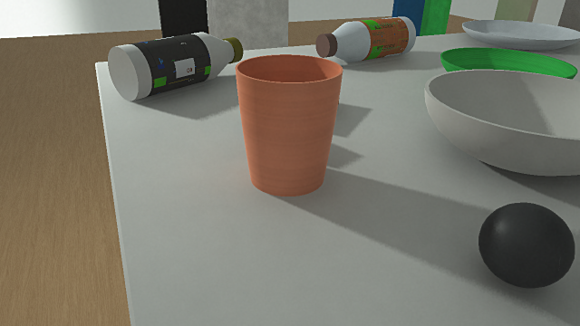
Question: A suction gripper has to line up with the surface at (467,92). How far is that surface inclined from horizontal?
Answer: 59 degrees

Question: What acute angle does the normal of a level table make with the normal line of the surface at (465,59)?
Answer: 49 degrees

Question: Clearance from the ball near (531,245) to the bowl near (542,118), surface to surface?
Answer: 6 cm

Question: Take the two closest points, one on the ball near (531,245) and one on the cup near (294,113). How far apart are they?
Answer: 10 cm

